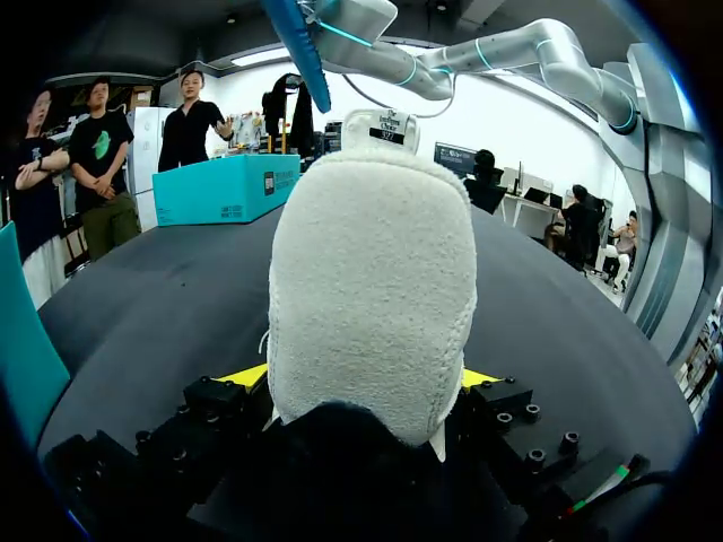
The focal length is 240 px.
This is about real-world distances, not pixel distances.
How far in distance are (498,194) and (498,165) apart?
4.835 ft

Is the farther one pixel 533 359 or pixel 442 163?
pixel 442 163

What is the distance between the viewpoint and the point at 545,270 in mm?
311

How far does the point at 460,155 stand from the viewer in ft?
8.699

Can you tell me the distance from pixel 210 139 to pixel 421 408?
397.1 cm

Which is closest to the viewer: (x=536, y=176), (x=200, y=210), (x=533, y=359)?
(x=533, y=359)

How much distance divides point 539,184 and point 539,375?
3882 mm

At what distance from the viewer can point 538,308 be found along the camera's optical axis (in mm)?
210

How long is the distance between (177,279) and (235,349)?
15.9 centimetres

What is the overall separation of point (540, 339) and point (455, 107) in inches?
133.74

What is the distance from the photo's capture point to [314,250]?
0.183 ft

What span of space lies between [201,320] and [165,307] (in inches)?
2.24

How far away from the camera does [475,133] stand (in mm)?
2528

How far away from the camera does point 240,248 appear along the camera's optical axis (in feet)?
1.026

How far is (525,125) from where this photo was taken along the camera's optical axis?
7.627ft

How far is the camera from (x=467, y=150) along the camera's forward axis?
2.617m

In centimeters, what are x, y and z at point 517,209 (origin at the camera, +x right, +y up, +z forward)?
(202.8, 86.0, 248.8)

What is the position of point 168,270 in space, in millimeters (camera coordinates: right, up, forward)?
(-254, 8, 243)

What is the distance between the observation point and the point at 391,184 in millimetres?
52

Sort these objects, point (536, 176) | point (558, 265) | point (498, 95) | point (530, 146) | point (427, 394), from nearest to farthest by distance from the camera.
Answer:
point (427, 394), point (558, 265), point (498, 95), point (530, 146), point (536, 176)

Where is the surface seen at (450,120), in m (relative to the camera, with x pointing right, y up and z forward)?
(1.193, 2.063, 2.492)

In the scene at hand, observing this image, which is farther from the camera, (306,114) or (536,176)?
(536,176)

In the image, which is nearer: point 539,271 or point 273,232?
point 539,271
